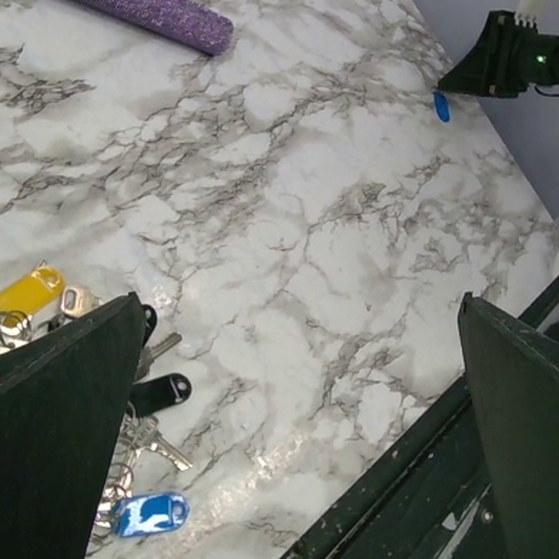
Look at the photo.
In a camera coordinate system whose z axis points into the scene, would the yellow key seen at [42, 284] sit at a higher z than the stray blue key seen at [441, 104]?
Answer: no
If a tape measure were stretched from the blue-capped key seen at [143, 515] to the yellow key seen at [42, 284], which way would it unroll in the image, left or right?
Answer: left
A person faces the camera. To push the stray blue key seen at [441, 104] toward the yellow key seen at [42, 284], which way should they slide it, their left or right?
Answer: right
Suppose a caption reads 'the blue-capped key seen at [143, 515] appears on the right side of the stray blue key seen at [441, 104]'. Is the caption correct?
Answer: no
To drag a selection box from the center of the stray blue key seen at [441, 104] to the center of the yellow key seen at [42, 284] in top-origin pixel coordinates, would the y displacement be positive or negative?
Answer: positive
